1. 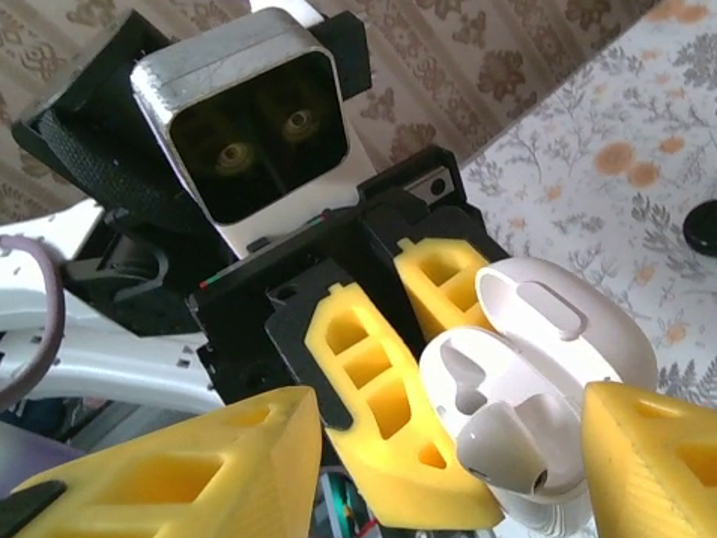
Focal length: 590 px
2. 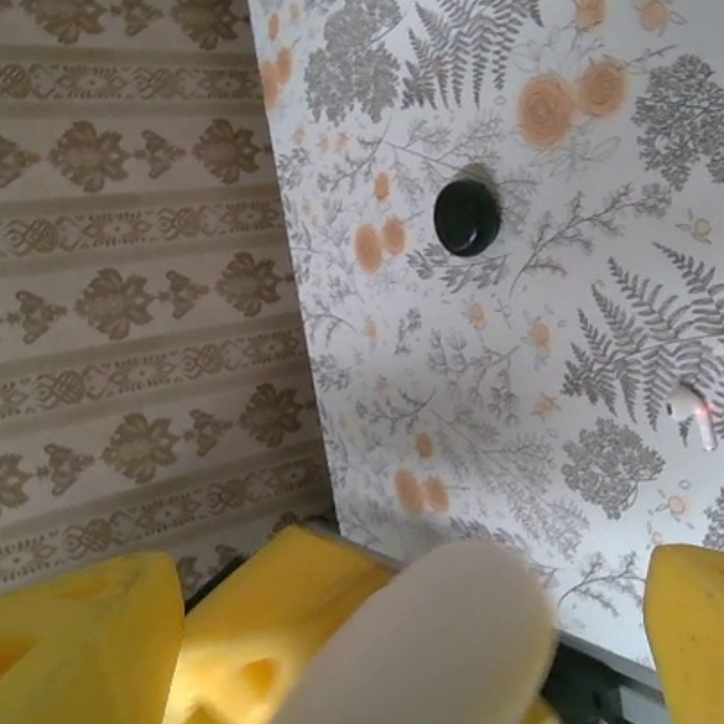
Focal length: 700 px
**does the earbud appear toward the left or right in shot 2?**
right

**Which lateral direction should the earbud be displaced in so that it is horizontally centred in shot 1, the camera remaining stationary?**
left

